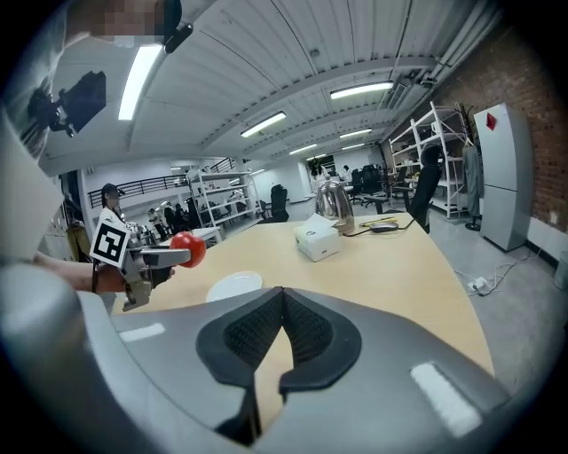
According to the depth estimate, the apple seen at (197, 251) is 0.8 ft from the camera.
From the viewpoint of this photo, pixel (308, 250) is 1.2 ft away.
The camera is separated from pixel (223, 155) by 12.8 ft.
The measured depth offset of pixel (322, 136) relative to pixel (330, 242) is 13.9 ft.
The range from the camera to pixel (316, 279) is 1.0 ft.
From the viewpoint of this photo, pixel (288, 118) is 10.0 ft away.
